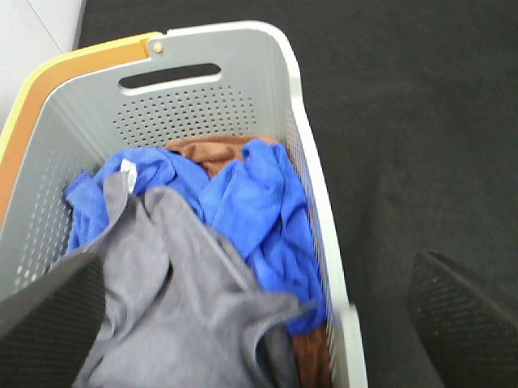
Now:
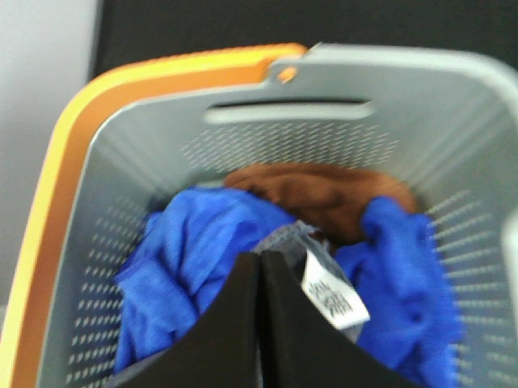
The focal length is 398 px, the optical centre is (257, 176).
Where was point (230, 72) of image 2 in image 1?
[124, 49]
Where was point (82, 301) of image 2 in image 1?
[40, 196]
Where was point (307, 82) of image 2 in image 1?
[172, 53]
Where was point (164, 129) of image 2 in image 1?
[97, 103]
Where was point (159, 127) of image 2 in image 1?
[93, 100]
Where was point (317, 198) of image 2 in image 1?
[215, 154]
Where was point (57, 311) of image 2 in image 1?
[21, 187]
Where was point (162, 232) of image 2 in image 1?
[100, 174]
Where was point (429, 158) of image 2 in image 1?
[271, 104]
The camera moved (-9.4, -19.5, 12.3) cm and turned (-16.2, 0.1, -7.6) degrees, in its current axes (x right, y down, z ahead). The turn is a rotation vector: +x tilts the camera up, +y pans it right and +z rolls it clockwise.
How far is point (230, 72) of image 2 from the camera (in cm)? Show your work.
Same point in image 1: (124, 49)
Lens distortion: small
Without the rotation = (124, 49) rotated by (16.2, -0.1, 7.6) degrees = (132, -112)
Shift in y = -112 - 72 = -184 px
Pixels from centre = -112 - 176 = -288 px
Depth = (focal length × move down - pixels from centre × move ahead) / shift = (398 × (-19.5) - (-288) × 12.3) / (-184) = (-7761 - (-3542.4)) / (-184) = -4218.6 / (-184) = 22.9 cm
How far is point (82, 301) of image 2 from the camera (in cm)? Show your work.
Same point in image 1: (40, 196)
Lens distortion: small
Without the rotation = (40, 196) rotated by (16.2, -0.1, 7.6) degrees = (38, 51)
Shift in y = 51 - 301 = -250 px
Pixels from centre = 51 - 176 = -125 px
Depth = (focal length × move down - pixels from centre × move ahead) / shift = (398 × (-19.5) - (-125) × 12.3) / (-250) = (-7761 - (-1537.5)) / (-250) = -6223.5 / (-250) = 24.9 cm
